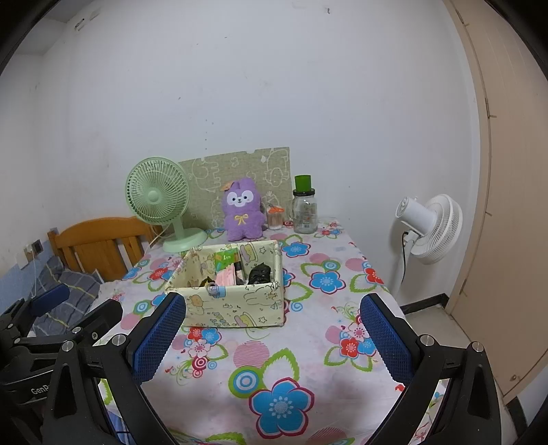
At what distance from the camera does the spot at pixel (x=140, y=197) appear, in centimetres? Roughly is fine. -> 54
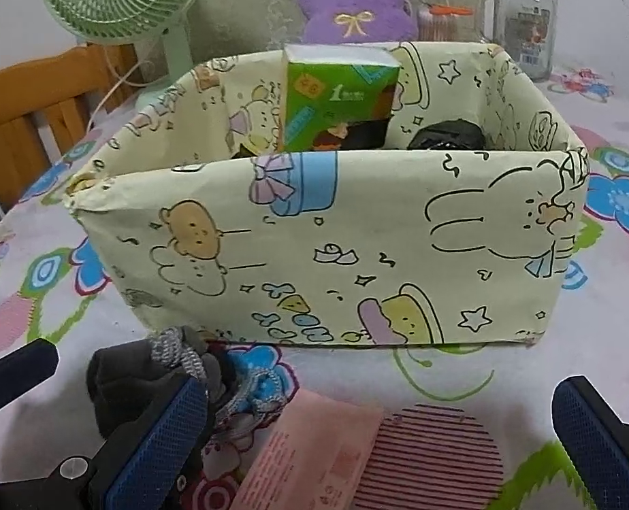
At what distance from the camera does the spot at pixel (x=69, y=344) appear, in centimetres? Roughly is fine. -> 22
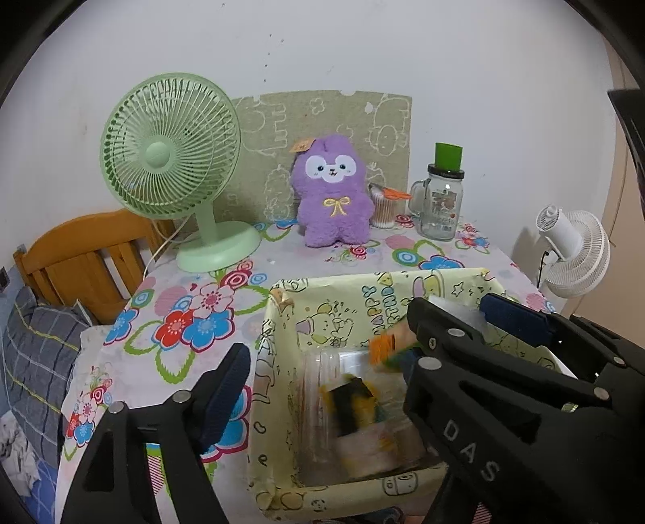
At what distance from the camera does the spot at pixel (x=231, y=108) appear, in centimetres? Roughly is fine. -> 24
